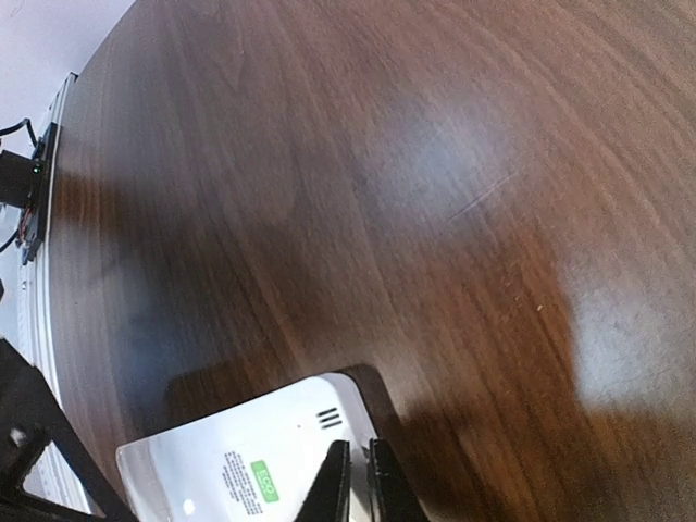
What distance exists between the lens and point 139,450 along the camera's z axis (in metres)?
0.143

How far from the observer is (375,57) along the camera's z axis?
0.439 ft

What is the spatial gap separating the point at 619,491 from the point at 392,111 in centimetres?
14.5

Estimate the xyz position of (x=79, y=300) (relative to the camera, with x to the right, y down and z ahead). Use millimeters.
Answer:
(-205, 31, 223)

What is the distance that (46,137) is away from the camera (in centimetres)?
34.6

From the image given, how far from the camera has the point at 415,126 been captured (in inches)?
4.73

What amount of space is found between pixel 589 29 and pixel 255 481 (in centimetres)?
19.7

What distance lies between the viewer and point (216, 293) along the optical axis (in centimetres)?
15.0

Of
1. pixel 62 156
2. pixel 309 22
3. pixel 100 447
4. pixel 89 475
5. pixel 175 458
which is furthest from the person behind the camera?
pixel 62 156

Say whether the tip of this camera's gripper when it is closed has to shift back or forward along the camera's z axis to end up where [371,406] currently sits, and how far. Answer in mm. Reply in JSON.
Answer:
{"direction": "forward", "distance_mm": 19}

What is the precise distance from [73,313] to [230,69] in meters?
0.215

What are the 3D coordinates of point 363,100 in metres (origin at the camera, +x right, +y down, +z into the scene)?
(0.004, -0.060, 0.132)

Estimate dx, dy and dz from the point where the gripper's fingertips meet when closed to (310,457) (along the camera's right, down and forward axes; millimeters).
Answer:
(-15, 6, 8)

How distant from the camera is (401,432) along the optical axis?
10.5cm

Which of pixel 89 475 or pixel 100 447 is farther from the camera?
pixel 100 447

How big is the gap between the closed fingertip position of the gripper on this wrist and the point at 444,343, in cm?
4.1

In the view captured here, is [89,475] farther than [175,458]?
No

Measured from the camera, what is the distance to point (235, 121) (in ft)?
0.542

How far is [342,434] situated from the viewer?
3.86 inches

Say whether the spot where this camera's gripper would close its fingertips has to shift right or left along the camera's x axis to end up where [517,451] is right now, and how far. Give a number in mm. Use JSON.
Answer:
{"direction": "right", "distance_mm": 45}

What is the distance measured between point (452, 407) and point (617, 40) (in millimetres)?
135

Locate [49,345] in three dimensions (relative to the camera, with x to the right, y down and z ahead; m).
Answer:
(-0.278, 0.079, 0.251)

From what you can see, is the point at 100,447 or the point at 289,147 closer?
the point at 289,147

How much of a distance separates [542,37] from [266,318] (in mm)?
146

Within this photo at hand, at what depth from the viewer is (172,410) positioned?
0.505 ft

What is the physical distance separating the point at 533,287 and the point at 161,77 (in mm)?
265

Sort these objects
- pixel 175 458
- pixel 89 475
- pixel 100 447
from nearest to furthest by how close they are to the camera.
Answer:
pixel 89 475
pixel 175 458
pixel 100 447
